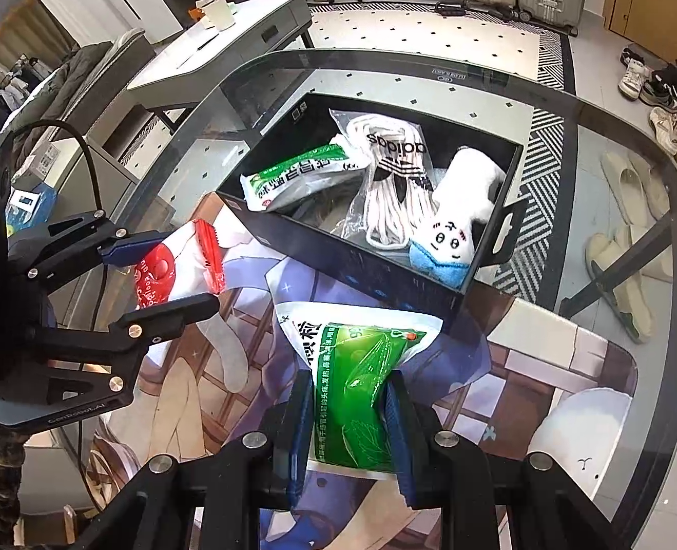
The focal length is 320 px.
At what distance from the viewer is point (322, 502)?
0.190 metres

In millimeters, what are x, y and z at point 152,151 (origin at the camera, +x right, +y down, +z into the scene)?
(-890, -608, 1236)

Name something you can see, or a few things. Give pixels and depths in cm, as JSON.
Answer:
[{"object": "white plush toy", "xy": [457, 220], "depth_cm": 18.1}, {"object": "black box", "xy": [385, 282], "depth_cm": 20.0}]

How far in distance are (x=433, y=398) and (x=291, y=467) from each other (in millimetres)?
158

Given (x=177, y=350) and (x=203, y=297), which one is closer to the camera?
(x=203, y=297)

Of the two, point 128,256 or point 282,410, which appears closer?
point 282,410

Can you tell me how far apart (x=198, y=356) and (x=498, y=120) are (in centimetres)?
97.5

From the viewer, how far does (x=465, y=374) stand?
201mm

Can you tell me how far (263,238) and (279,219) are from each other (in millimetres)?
62

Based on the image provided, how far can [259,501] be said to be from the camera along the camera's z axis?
0.061 meters

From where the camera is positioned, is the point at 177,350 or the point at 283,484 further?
the point at 177,350

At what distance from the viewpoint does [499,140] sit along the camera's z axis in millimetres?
189

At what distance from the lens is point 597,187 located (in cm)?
64.3

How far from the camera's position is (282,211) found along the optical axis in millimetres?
206

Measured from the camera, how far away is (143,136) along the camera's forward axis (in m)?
1.341

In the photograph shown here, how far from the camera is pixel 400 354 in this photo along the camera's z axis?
0.364 feet

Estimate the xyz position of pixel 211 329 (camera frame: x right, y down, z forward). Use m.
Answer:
(-0.115, 0.047, 0.265)

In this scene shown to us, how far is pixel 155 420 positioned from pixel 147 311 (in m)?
0.191
